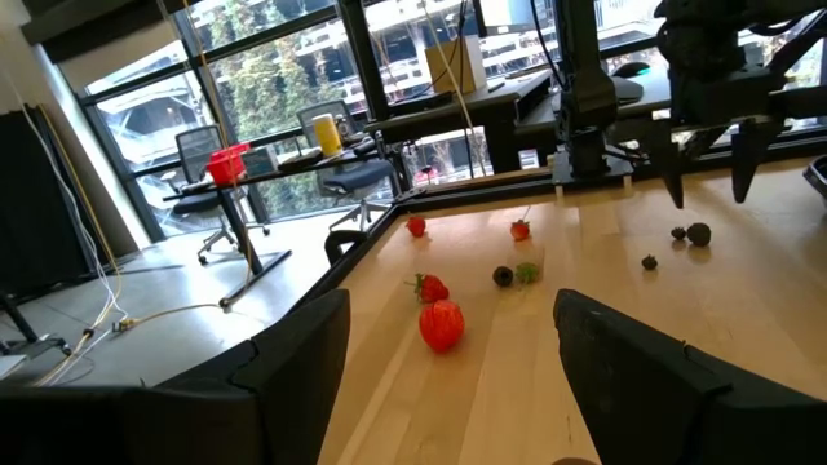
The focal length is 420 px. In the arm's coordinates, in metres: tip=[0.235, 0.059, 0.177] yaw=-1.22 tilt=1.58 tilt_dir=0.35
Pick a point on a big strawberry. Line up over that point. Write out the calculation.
Big strawberry: pixel (427, 291)
Where the gripper would land: below the image
Error right in the image: about -0.040 m
Error up in the image: about 0.349 m
Image right, in the arm's axes = (cos(yaw), sin(yaw)) = (cos(-1.22), sin(-1.22)) = (0.344, -0.939)
Image up, in the arm's axes = (-sin(yaw), cos(yaw)) = (0.939, 0.344)
Move = error right * image right + error up * image up = -0.040 * (0.344, -0.939) + 0.349 * (0.939, 0.344) = (0.314, 0.158) m
Target = tip + move = (0.235, 0.059) + (0.314, 0.158) = (0.549, 0.217) m
Length of the move = sqrt(0.314^2 + 0.158^2) = 0.352 m
Lined up before moving (within 0.02 m)? 0.352 >= 0.02, so no
